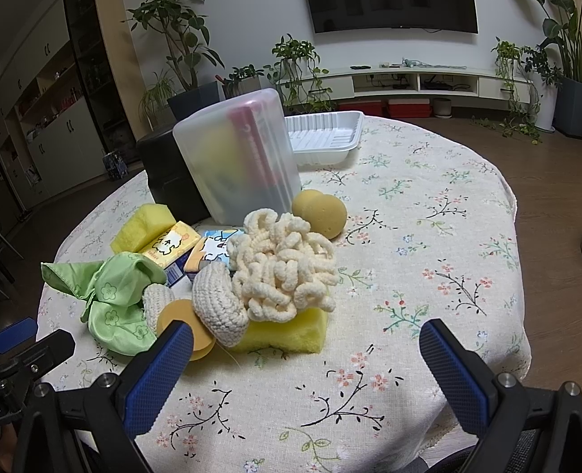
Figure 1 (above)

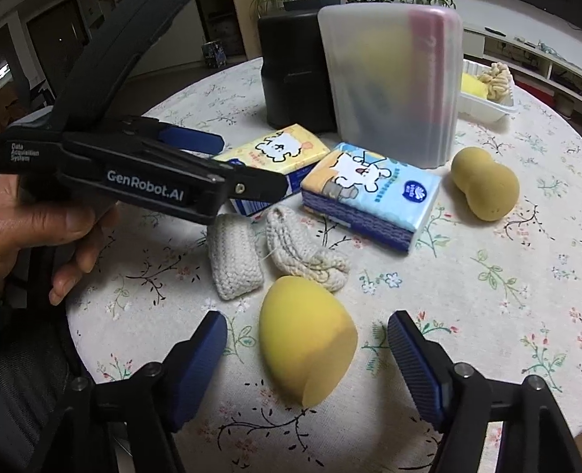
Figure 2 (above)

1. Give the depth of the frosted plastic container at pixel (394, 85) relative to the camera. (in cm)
15.6
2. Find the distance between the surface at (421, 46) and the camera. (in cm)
12.7
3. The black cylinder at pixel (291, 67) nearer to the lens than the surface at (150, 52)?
yes
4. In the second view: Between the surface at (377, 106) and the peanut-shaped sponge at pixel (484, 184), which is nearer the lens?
peanut-shaped sponge at pixel (484, 184)
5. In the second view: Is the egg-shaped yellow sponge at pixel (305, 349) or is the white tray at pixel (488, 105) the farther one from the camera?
white tray
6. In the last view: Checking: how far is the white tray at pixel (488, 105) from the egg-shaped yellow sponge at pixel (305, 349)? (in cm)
28.4
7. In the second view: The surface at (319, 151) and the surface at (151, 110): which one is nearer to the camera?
surface at (319, 151)
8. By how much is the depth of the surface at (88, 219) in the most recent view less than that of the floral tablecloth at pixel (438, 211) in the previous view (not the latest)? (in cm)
13.5
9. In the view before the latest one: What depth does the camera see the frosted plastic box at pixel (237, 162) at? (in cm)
24.6
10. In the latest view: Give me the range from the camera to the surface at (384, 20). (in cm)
12.7
